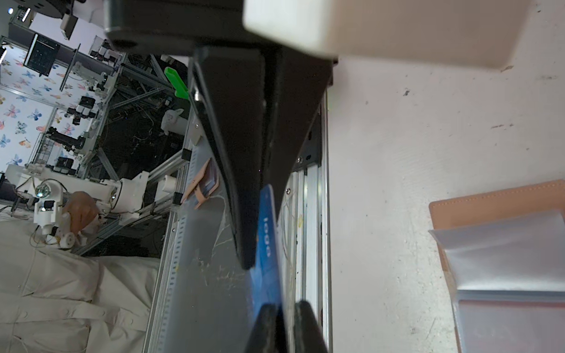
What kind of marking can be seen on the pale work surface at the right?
It has small dark scuffs and specks scattered across it.
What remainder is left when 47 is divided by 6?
The remainder is 5, because 6 times 7 is 42.
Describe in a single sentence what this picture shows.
A black gripper holds a thin blue item beside a pale, scuffed work surface, with robotic equipment and light-coloured fabric in the background.
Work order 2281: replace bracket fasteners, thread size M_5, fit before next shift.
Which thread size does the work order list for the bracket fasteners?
M_5
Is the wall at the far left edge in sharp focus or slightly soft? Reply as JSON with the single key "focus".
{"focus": "slightly soft"}
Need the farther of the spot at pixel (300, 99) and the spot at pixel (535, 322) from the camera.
the spot at pixel (535, 322)
